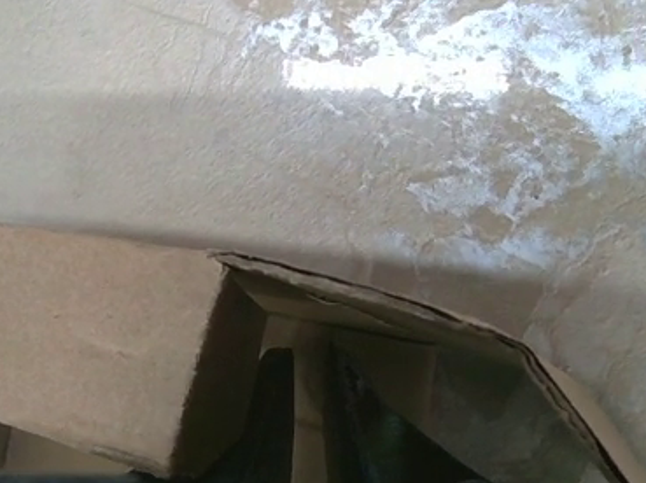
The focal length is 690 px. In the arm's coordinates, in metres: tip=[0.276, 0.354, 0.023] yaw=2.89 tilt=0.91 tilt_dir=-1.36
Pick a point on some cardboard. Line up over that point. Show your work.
Cardboard: pixel (109, 347)
Spot straight below the gripper: (320, 357)
Gap right in the image ≈ 0.013 m (measured parallel to the ground, though from here the point appears left of the landing spot)
Gap up in the image ≈ 0.016 m
Image right, in the arm's axes = (cos(yaw), sin(yaw)) = (cos(2.89), sin(2.89)) = (-0.969, 0.249)
Image up, in the arm's axes = (-sin(yaw), cos(yaw)) = (-0.249, -0.969)
Move = gap right × image right + gap up × image up = 0.013 × (-0.969, 0.249) + 0.016 × (-0.249, -0.969) = (-0.017, -0.012) m
Goal = tip + move = (0.276, 0.354) + (-0.017, -0.012) = (0.259, 0.342) m
Distance to move = √((-0.017)² + (-0.012)²) = 0.021 m
Lined up to begin with (within 0.02 m)? 0.021 ≥ 0.02, so no
